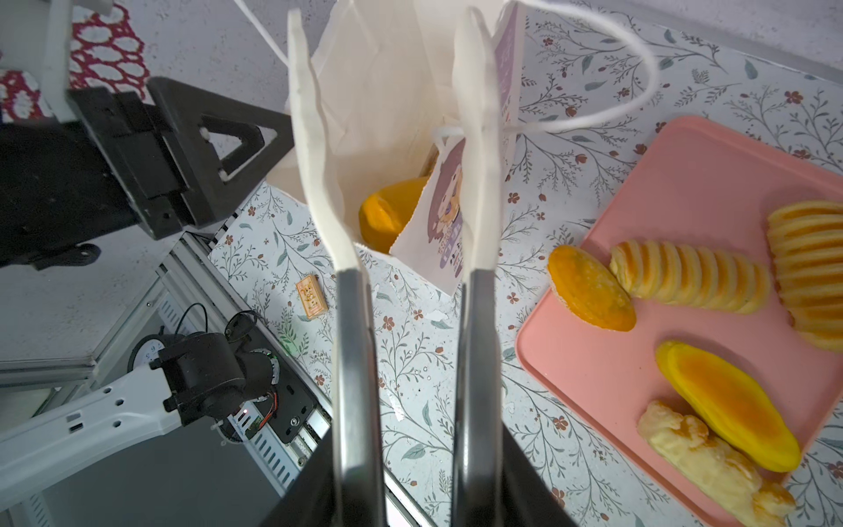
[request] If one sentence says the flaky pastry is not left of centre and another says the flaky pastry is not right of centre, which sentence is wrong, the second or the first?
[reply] The second
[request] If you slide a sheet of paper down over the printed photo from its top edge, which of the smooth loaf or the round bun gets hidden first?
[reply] The round bun
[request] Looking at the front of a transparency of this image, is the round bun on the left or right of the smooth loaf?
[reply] Left
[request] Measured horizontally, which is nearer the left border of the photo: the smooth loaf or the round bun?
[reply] The round bun
